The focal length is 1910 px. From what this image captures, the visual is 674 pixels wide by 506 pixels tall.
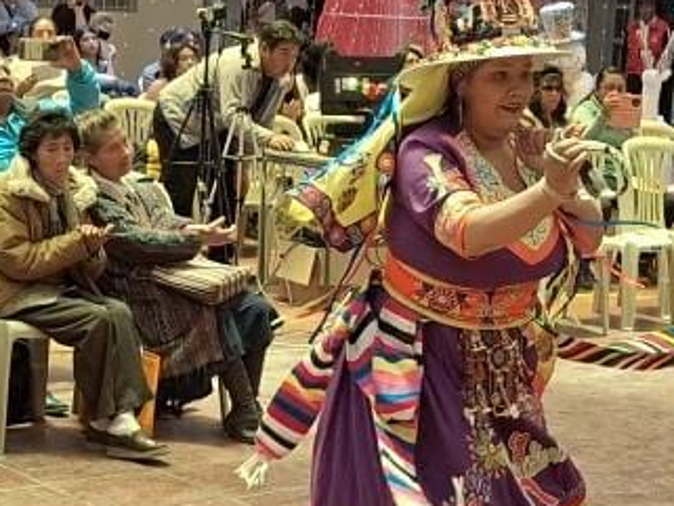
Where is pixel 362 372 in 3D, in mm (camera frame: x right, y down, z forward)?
(51, 241, 3840)

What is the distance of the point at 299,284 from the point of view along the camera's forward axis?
9.51 meters

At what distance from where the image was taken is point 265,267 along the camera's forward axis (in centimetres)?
922

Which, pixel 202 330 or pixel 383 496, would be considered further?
pixel 202 330

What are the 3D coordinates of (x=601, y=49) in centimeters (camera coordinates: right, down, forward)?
(309, -238, 2237)

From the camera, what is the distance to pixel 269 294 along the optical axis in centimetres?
919

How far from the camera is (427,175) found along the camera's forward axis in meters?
3.71

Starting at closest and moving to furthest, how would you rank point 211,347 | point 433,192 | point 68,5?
point 433,192
point 211,347
point 68,5

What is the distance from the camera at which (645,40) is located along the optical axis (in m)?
16.0

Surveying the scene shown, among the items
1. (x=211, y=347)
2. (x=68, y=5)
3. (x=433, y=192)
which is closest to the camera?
(x=433, y=192)

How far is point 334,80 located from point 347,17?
4.37m

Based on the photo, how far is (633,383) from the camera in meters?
7.59

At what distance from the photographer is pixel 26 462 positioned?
5897 millimetres

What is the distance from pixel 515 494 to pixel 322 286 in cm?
555

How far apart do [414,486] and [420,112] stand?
75 centimetres

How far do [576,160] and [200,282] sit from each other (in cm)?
293

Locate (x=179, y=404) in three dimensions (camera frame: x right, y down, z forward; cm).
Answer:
(-54, 52, 652)

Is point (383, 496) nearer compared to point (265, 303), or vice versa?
point (383, 496)

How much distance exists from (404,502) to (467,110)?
80 cm

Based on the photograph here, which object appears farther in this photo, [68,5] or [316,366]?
[68,5]

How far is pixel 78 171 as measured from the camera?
6138 mm

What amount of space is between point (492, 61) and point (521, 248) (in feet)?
1.22

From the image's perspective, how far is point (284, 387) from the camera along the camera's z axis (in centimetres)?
398
